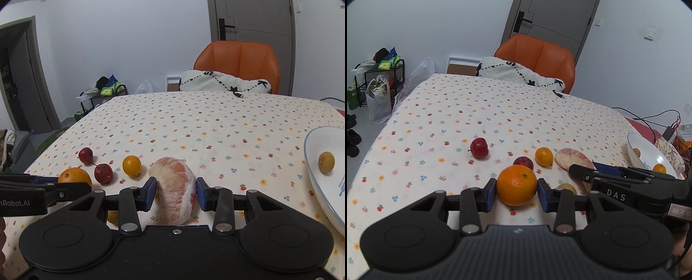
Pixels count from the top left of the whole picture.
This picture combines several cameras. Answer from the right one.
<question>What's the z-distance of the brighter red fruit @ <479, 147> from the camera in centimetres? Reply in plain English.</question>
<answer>Approximately 19.3 centimeters.</answer>
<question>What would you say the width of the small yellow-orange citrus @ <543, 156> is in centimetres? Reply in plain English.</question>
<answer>Around 2.7 centimeters, I'd say.</answer>
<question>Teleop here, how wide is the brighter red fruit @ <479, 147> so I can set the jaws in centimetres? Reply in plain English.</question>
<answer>I'd say 2.3 centimeters.</answer>
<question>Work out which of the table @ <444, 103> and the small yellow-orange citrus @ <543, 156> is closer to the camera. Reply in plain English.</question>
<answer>The small yellow-orange citrus is closer.</answer>
